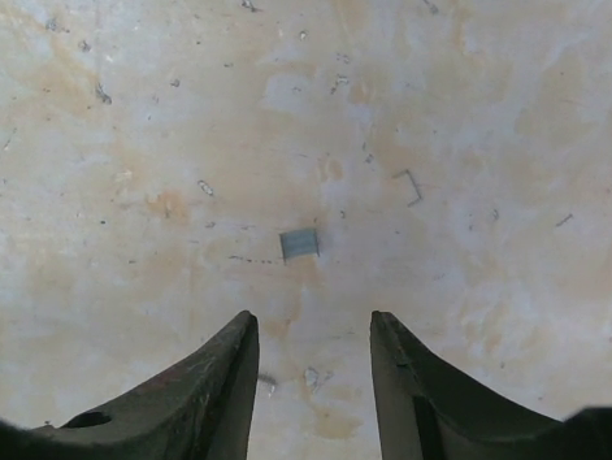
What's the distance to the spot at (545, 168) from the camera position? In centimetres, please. Around 19.1 cm.
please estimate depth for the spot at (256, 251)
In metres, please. It's about 0.186 m away.
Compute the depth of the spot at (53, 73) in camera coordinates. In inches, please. 6.4 in, roughly.
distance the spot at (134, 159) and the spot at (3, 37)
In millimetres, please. It's about 50 mm.
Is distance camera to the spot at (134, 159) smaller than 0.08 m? no
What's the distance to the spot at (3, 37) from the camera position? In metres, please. The camera is 0.157 m from the spot at (3, 37).
